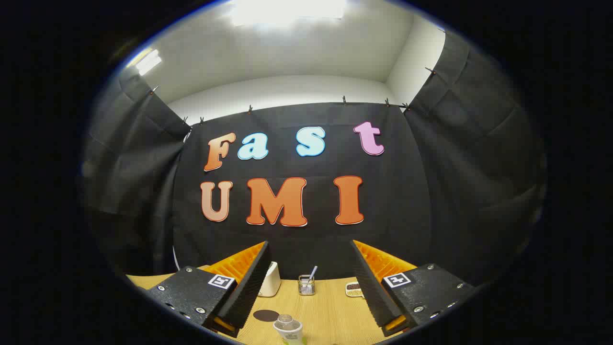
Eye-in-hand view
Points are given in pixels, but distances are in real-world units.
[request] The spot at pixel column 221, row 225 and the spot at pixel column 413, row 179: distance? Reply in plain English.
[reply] roughly 118.3 cm
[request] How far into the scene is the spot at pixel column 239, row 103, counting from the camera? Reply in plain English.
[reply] The camera is 147.6 cm from the spot at pixel column 239, row 103.
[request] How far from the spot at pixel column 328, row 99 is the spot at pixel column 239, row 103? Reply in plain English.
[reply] 101.8 cm or so.
